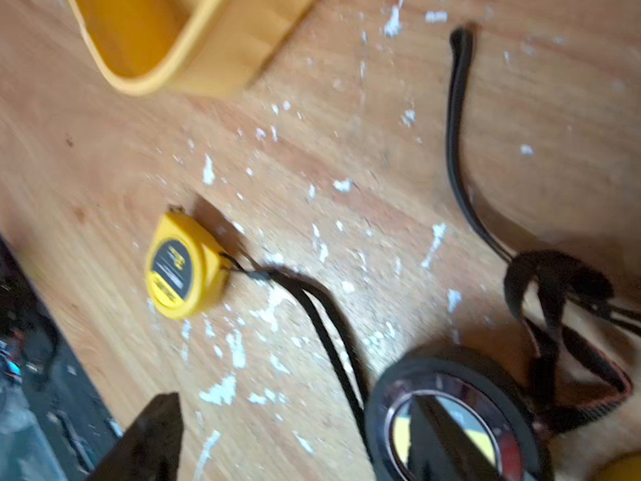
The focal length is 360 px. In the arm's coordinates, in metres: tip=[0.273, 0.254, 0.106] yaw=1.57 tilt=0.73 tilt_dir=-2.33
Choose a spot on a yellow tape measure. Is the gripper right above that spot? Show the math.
Yellow tape measure: pixel (187, 273)
Going straight down, the gripper lands at: (409, 327)
Error right in the image ≈ -0.127 m
Error up in the image ≈ 0.016 m
Image right, in the arm's axes = (cos(yaw), sin(yaw)) = (cos(1.57), sin(1.57)) = (0.001, 1.000)
Image up, in the arm's axes = (-sin(yaw), cos(yaw)) = (-1.000, 0.001)
Move = error right × image right + error up × image up = -0.127 × (0.001, 1.000) + 0.016 × (-1.000, 0.001) = (-0.016, -0.127) m
New position = tip + move = (0.273, 0.254) + (-0.016, -0.127) = (0.257, 0.127) m
Length of the move = √((-0.016)² + (-0.127)²) = 0.128 m
Lined up (within 0.02 m)? 0.128 ≥ 0.02, so no
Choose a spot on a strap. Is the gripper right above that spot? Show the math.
Strap: pixel (566, 278)
Going straight down, the gripper lands at: (409, 327)
Error right in the image ≈ 0.059 m
Error up in the image ≈ 0.030 m
Image right, in the arm's axes = (cos(yaw), sin(yaw)) = (cos(1.57), sin(1.57)) = (0.001, 1.000)
Image up, in the arm's axes = (-sin(yaw), cos(yaw)) = (-1.000, 0.001)
Move = error right × image right + error up × image up = 0.059 × (0.001, 1.000) + 0.030 × (-1.000, 0.001) = (-0.030, 0.059) m
New position = tip + move = (0.273, 0.254) + (-0.030, 0.059) = (0.243, 0.313) m
Length of the move = √((-0.030)² + 0.059²) = 0.066 m
Lined up (within 0.02 m)? 0.066 ≥ 0.02, so no
